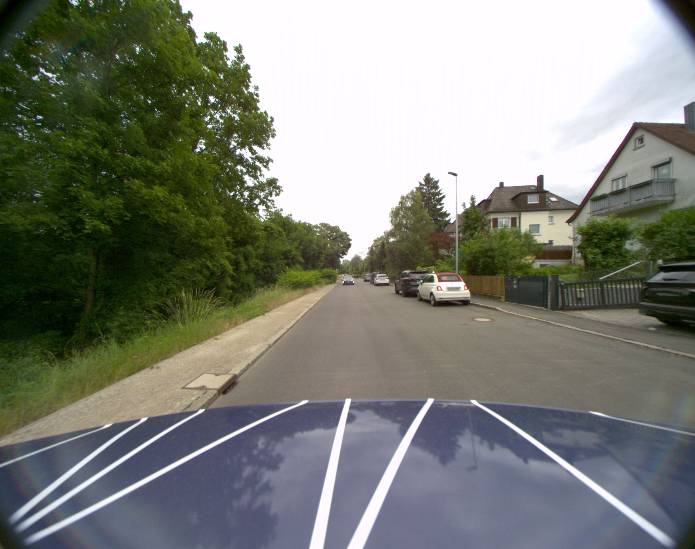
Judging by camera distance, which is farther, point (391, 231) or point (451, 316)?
point (391, 231)

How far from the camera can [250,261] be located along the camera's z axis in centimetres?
2111

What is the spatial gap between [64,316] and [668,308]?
16901 millimetres

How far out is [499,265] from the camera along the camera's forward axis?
1179 cm

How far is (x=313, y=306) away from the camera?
12289 millimetres

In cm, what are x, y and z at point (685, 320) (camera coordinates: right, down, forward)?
(684, 88, 496)

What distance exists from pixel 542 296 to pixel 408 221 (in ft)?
116

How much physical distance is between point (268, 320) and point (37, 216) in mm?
5953

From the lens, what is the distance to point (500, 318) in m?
8.41

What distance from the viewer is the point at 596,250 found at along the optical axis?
35.9ft

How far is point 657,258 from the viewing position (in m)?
10.3

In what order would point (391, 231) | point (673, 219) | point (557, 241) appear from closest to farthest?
point (673, 219)
point (557, 241)
point (391, 231)

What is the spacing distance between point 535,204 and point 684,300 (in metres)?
28.6

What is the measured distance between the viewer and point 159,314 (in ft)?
37.5

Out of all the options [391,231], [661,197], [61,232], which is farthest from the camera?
[391,231]

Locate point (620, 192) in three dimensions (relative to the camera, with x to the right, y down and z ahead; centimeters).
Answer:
(1665, -518, 1497)

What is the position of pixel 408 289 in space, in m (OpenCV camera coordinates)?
(3.65, 0.72, 14.89)

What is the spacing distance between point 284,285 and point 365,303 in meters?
6.62

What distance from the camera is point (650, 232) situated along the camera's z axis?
10709mm

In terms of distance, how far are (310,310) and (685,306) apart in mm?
10719

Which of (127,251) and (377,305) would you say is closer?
(127,251)

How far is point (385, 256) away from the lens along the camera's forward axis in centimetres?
5214

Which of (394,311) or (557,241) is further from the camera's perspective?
(557,241)
